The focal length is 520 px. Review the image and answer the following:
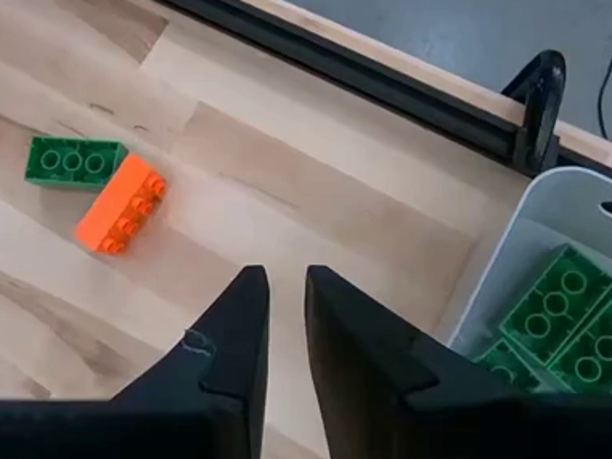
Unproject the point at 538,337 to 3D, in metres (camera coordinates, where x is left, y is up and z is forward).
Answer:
(-0.130, -0.060, 0.312)

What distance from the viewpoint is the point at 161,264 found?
1.124 feet

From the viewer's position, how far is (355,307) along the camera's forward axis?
0.086 metres

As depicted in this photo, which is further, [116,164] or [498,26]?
[498,26]

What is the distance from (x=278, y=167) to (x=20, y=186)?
0.186 metres

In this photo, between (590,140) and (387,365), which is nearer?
(387,365)

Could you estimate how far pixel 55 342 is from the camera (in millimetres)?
335

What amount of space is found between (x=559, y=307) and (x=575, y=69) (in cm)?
111.0

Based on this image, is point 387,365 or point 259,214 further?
point 259,214

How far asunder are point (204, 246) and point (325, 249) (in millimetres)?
79

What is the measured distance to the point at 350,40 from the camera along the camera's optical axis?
0.356 metres

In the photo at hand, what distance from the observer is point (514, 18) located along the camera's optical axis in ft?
4.134

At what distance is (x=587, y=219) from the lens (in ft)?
1.002

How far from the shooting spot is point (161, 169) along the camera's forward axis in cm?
35.3

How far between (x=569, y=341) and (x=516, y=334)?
1.07 inches

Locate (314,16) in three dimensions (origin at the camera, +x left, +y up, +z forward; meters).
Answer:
(-0.005, 0.149, 0.362)

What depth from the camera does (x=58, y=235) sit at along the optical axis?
0.346 m
